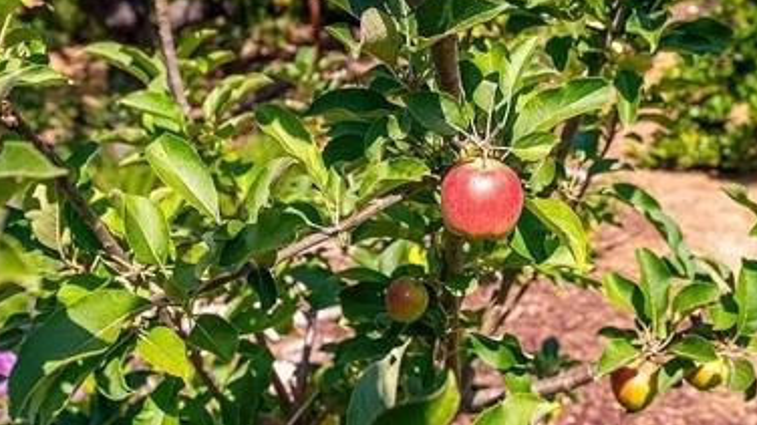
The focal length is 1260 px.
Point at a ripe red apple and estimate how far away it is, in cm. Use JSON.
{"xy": [482, 200], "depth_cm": 91.2}
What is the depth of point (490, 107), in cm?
100.7
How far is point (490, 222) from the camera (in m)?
0.91
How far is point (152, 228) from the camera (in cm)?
97.1
